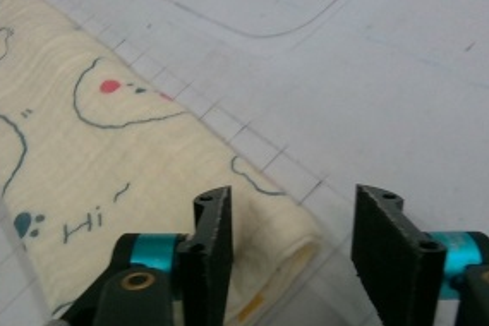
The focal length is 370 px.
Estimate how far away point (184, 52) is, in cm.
17.3
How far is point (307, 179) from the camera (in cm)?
12.6
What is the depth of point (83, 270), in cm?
10.7
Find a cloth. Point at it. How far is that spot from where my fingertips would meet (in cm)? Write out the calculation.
Where the fingertips would meet: pixel (284, 225), depth ~ 11.2 cm
Cloth: pixel (100, 158), depth ~ 13.0 cm
Ahead = object depth - fingertip depth = 13.0 - 11.2 = 1.8 cm
Right of the fingertips ~ -6.3 cm
Down from the fingertips ~ -2.2 cm
Distance = sqrt(ahead**2 + right**2 + down**2) = sqrt(1.8**2 + (-6.3)**2 + (-2.2)**2) = 6.9 cm
